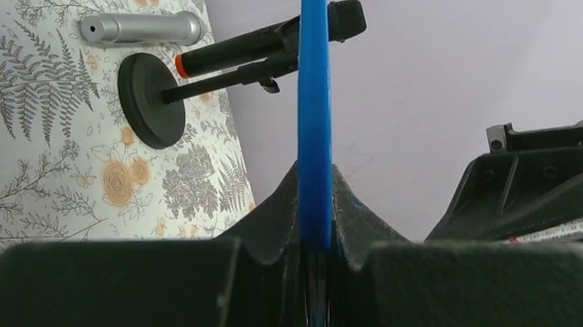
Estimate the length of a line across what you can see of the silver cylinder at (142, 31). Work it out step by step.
Actual size: about 3.0 cm
Endpoints: (142, 15), (142, 42)
Size in the image = 42 - 15 = 27 px
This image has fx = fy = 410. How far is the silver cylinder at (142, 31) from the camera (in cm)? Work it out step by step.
Depth = focal length * actual size / size in the image = 410 * 3.0 / 27 = 45.6 cm
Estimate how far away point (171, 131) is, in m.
0.481
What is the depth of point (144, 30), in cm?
45.0
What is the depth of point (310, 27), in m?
0.106
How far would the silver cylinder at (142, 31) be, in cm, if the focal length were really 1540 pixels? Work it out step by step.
Depth = focal length * actual size / size in the image = 1540 * 3.0 / 27 = 171.1 cm
